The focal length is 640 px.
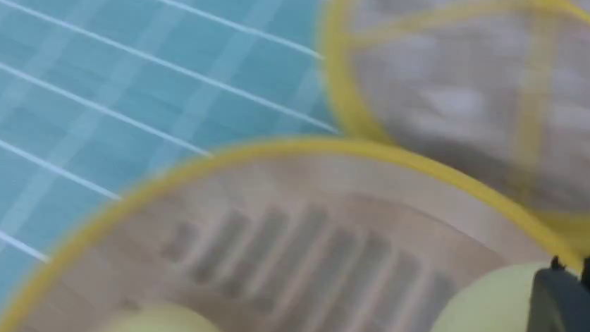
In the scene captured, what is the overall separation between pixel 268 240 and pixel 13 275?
0.581 ft

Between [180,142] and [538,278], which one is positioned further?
[180,142]

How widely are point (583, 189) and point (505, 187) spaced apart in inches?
1.27

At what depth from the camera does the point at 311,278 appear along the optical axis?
28.4cm

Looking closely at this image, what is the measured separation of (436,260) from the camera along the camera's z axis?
267 millimetres

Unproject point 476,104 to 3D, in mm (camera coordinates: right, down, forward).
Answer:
(90, -31, 314)

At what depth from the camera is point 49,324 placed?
257 mm

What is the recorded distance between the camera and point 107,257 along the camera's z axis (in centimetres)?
27.1

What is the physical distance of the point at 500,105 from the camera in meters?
0.308

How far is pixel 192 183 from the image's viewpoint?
279mm

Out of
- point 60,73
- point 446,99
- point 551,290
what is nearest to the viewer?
point 551,290

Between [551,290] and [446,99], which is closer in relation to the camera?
[551,290]

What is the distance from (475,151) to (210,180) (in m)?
0.125

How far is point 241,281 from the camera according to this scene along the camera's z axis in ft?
0.938

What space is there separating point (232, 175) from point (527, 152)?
0.134 m

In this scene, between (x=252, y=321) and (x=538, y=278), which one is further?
(x=252, y=321)

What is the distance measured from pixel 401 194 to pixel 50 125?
0.274m

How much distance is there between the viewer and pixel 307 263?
0.286m

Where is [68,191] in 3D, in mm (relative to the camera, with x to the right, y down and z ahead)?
(-138, 15, 399)

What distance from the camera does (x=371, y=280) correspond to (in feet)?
0.907

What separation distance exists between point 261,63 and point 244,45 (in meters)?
0.023

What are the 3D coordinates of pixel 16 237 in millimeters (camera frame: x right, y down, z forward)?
(-164, 42, 389)

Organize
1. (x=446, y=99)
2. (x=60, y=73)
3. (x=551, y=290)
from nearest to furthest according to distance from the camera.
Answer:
(x=551, y=290) → (x=446, y=99) → (x=60, y=73)
